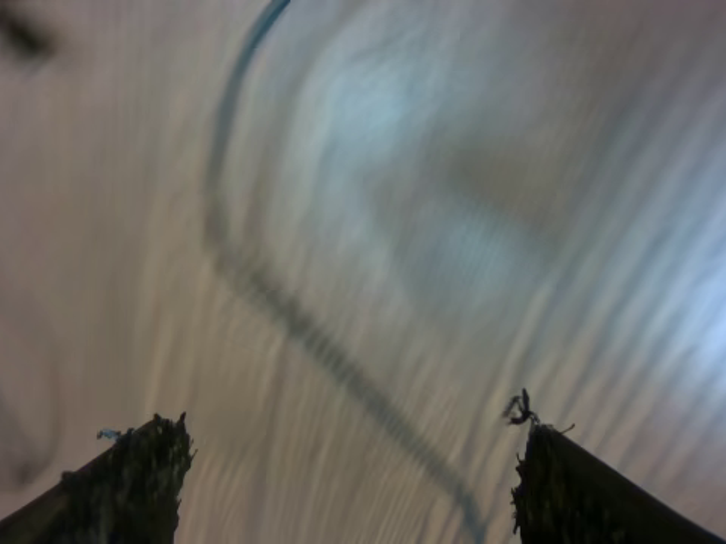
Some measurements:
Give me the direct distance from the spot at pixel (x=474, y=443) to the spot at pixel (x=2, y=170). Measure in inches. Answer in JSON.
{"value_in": 9.8}
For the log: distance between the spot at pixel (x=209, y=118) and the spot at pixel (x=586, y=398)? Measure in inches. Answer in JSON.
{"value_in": 7.3}
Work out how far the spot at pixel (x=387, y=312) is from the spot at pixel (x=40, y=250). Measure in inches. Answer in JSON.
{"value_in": 6.8}
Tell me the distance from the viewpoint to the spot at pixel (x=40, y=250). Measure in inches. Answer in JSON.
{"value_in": 9.3}
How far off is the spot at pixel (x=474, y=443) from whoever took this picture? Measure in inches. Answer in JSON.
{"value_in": 8.6}
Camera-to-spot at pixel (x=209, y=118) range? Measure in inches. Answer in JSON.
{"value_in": 7.5}
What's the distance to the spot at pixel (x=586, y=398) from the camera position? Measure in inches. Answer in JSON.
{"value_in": 7.7}
